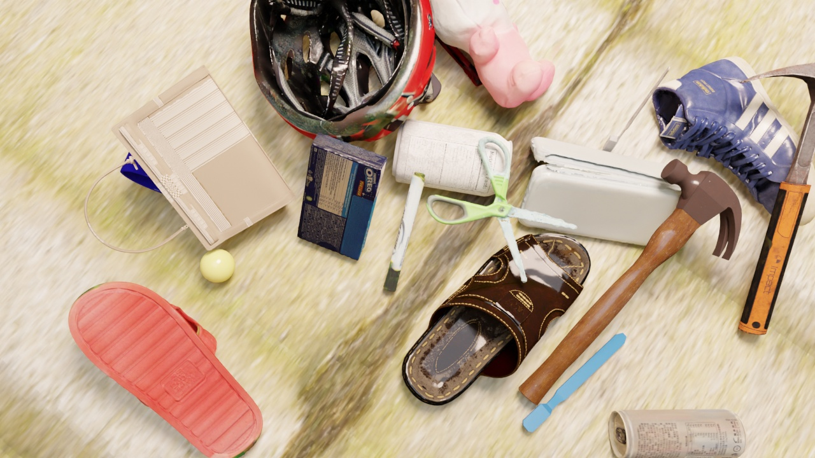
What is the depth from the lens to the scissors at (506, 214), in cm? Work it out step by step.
Edges: (479, 139), (575, 229)
Actual size across the view ≈ 14.8 cm
Size in the image = sqrt((575 - 479)^2 + (229 - 139)^2) = 132 px
Focal length ≈ 580 px
Distance from the camera = focal length * actual size / size in the image = 580 * 14.8 / 132 = 65.0 cm
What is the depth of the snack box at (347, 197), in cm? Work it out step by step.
Edges: (352, 144), (324, 248)
Actual size across the view ≈ 12.2 cm
Size in the image = sqrt((352 - 324)^2 + (248 - 144)^2) = 108 px
Distance from the camera = focal length * actual size / size in the image = 580 * 12.2 / 108 = 65.5 cm
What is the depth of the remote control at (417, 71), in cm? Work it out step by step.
Edges: (427, 19), (427, 103)
Actual size across the view ≈ 11.2 cm
Size in the image = 103 - 19 = 84 px
Distance from the camera = focal length * actual size / size in the image = 580 * 11.2 / 84 = 77.3 cm
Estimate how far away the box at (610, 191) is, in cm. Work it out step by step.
Edges: (529, 180), (676, 207)
Actual size across the view ≈ 18.5 cm
Size in the image = sqrt((676 - 529)^2 + (207 - 180)^2) = 149 px
Distance from the camera = focal length * actual size / size in the image = 580 * 18.5 / 149 = 72.0 cm
